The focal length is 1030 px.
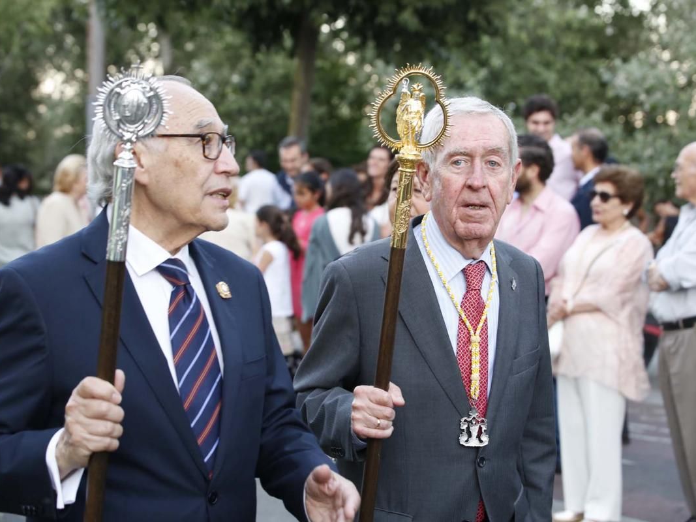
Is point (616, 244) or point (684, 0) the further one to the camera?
point (684, 0)

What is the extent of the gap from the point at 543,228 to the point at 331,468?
429cm

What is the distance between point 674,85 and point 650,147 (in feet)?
3.14

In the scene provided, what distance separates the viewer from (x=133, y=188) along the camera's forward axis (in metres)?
2.42

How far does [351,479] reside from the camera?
3164 millimetres

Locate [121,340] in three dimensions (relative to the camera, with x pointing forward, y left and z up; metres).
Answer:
(2.49, 0.55, -0.19)

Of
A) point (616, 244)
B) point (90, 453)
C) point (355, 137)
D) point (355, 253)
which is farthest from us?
point (355, 137)

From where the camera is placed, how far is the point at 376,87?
28497 mm

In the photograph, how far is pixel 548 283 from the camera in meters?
6.76

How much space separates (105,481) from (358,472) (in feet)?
3.06

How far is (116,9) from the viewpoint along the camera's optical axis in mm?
14347

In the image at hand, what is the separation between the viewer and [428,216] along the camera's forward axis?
11.0ft

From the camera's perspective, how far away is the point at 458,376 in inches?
119

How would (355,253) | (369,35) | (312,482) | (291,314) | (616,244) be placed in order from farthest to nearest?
(369,35) > (291,314) > (616,244) > (355,253) > (312,482)

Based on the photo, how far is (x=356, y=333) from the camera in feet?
10.1

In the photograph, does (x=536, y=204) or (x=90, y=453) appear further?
(x=536, y=204)

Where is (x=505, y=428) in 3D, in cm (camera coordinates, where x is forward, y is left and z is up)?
(307, -47, -50)

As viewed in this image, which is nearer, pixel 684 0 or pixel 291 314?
pixel 291 314

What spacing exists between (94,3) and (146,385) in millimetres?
15366

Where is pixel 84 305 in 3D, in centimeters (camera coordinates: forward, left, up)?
(249, 64, -11)

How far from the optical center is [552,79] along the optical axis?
25045 millimetres

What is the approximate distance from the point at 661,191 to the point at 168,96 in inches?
523

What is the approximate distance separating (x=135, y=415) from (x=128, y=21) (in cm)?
1297
